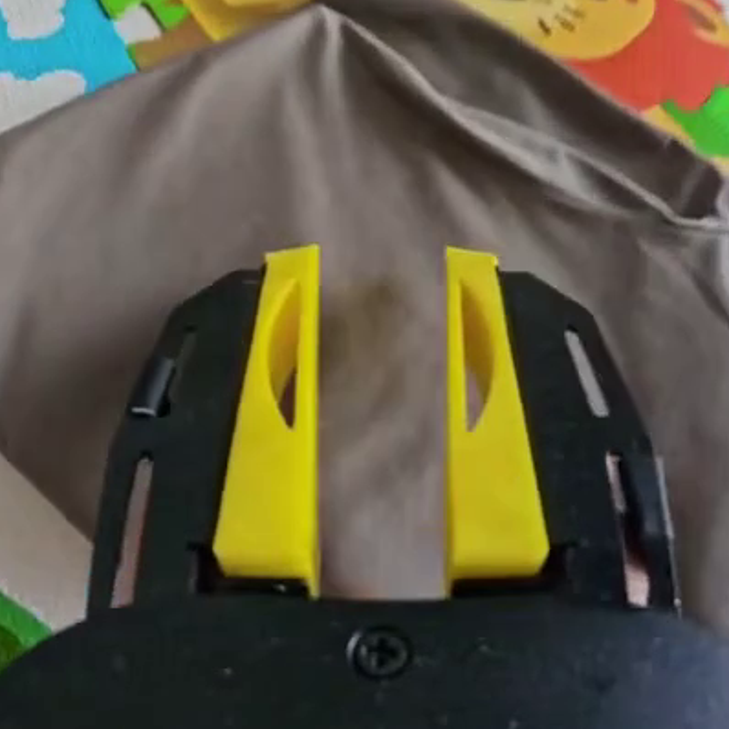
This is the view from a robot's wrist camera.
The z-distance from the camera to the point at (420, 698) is 2.0 in.
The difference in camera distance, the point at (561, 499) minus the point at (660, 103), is -10.1 in.
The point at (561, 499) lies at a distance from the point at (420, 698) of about 1.4 in.
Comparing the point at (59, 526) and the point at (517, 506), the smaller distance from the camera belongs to the point at (517, 506).
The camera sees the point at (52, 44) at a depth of 11.2 in.
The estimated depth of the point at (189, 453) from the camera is 3.1 in.
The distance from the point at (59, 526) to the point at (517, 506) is 7.9 in.
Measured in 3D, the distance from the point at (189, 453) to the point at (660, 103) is 16.5 in.
